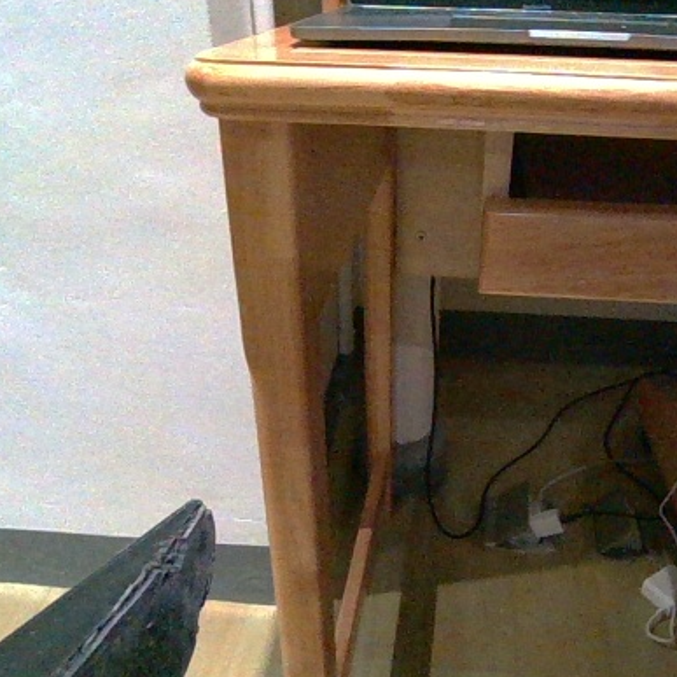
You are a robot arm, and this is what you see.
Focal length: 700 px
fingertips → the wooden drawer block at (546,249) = 26.2 centimeters
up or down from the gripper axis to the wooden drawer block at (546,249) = down
